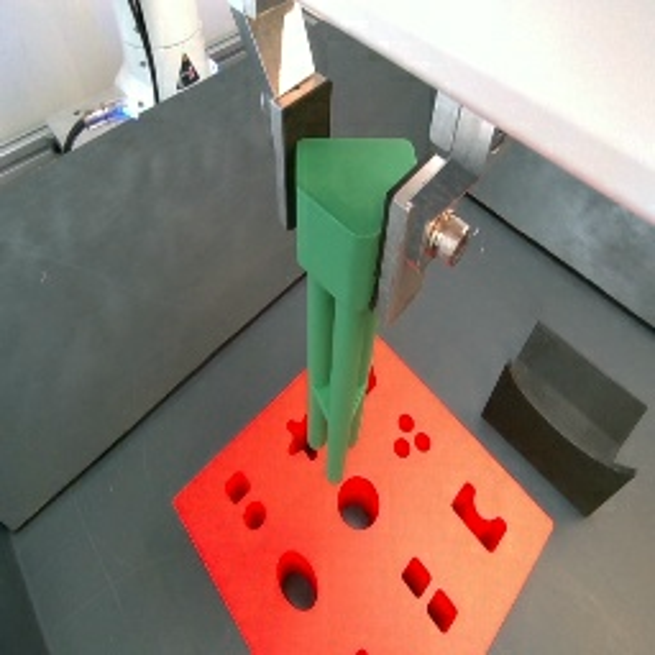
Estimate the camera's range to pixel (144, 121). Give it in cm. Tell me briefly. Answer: 34.1 centimeters, roughly.
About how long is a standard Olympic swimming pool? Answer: 50 metres
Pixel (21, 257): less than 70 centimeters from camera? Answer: Yep.
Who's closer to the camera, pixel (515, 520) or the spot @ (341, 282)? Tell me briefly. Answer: Closer: the spot @ (341, 282)
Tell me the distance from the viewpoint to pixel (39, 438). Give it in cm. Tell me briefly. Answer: The depth is 35.4 centimeters.
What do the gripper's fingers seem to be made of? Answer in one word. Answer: Metal
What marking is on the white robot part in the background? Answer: A dark triangular mark
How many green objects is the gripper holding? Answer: The gripper is holding one green object.
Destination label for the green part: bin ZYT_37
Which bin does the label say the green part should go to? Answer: Bin ZYT_37
